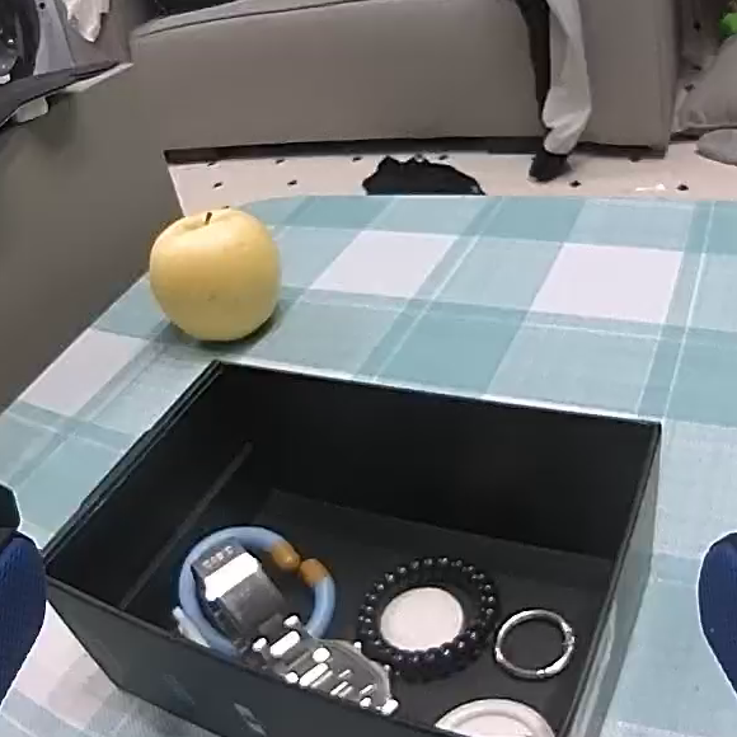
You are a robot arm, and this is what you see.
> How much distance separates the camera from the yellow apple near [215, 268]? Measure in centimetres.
around 41.4 centimetres
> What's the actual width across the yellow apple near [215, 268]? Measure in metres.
around 0.073 metres
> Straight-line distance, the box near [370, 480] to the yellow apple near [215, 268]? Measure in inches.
around 6.5 inches
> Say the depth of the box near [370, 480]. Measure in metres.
around 0.305 metres
